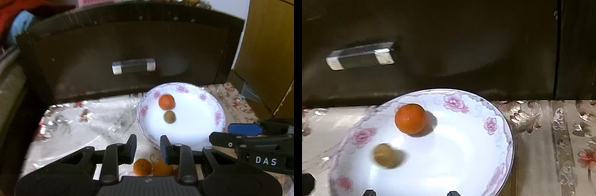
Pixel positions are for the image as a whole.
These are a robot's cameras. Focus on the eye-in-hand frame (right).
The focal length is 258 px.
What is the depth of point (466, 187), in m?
0.227
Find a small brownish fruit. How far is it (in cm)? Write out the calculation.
Position in the image: (384, 155)
Edges: (374, 148), (398, 164)
Size in pixels = √((398 - 374)² + (164 - 148)²) = 29 px
Actual size ≈ 3.1 cm
Distance from the camera = focal length × actual size / size in pixels = 258 × 3.1 / 29 = 27.6 cm
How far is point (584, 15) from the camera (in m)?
0.189
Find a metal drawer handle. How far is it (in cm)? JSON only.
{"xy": [360, 55], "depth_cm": 28.9}
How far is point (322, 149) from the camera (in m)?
0.334
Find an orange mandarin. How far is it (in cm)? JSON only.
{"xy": [409, 118], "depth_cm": 27.7}
